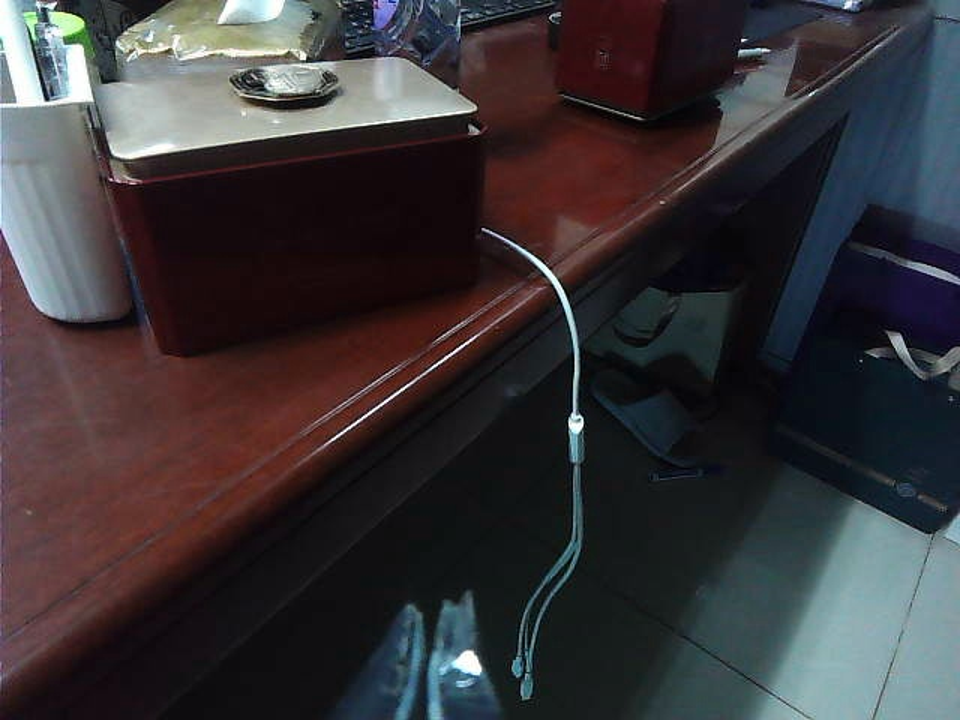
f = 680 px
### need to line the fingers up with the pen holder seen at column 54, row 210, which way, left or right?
Left.

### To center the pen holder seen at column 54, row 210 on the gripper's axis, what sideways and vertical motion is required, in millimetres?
It's 164 mm left and 26 mm up in the gripper's frame.

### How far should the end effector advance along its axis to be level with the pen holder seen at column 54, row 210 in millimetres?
Close to 194 mm.

